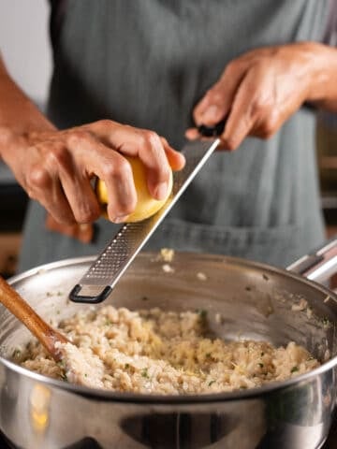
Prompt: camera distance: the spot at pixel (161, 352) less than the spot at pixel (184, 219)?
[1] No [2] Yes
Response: [2]

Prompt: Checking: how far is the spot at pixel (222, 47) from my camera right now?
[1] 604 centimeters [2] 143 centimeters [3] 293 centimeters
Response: [2]

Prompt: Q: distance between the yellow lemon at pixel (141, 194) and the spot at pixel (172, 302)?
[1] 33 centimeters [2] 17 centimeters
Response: [2]

